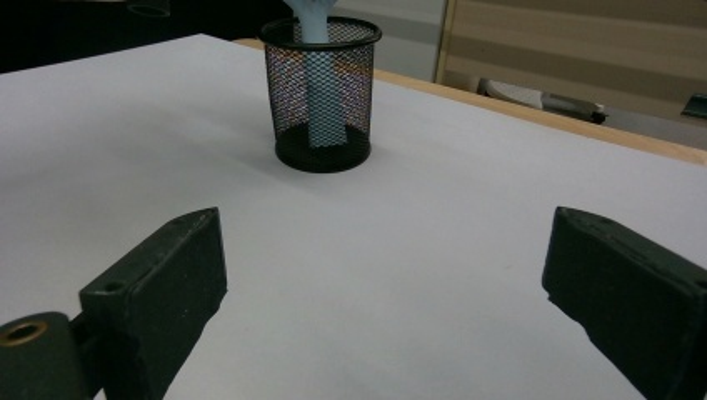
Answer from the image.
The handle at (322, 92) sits 0.257 metres from the camera.
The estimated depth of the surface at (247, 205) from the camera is 0.253 metres.
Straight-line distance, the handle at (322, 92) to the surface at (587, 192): 0.216 metres.
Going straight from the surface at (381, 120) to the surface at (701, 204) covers 0.267 metres.
